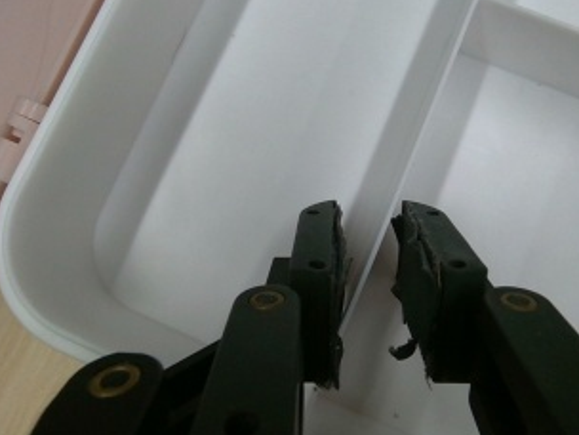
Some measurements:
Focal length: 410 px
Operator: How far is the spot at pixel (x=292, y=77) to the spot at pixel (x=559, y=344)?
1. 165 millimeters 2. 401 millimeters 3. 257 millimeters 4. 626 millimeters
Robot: 1
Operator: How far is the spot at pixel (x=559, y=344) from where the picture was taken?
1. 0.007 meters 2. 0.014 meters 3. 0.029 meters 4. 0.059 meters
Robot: 4
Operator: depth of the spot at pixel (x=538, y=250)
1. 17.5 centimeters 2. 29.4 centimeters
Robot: 1
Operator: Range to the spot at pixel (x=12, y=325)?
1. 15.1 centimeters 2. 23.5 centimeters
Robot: 2
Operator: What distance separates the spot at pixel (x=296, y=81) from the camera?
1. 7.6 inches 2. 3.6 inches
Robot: 1
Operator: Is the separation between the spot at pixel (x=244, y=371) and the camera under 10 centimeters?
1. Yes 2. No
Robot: 1
